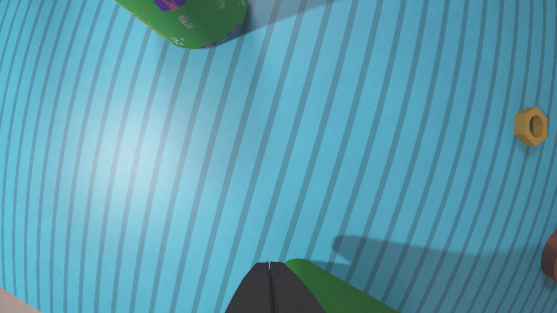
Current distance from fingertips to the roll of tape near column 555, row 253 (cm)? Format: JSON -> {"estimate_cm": 24.1}
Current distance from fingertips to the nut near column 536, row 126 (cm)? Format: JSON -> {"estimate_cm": 22.4}
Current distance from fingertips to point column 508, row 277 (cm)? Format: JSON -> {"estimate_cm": 21.0}
